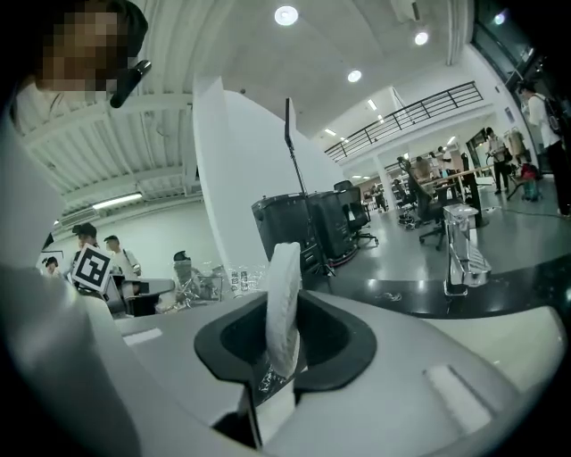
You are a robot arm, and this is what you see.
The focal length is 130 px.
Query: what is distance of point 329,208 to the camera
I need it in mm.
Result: 1763 millimetres
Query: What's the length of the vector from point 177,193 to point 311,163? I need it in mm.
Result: 3679 millimetres
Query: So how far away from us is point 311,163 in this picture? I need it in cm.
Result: 273.4 centimetres
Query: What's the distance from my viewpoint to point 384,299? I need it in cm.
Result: 24.0 centimetres
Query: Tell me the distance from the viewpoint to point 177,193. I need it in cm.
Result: 312.0 centimetres
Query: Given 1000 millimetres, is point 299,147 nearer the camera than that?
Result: no
